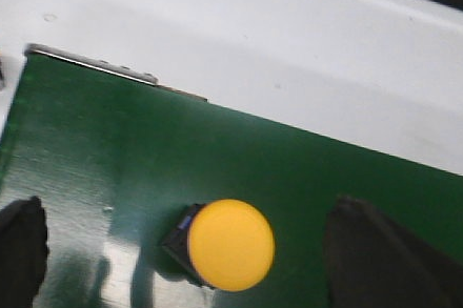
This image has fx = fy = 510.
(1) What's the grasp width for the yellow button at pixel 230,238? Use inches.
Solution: Probably around 1.4 in.
